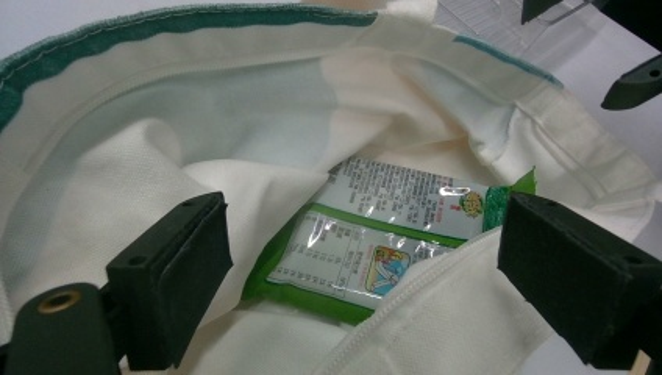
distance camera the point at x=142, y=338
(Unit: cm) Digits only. 6
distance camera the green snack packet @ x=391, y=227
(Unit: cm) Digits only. 19
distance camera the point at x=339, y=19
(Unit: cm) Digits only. 15
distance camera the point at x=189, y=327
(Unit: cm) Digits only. 7
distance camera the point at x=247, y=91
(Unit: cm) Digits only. 17
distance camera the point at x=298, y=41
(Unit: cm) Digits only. 15
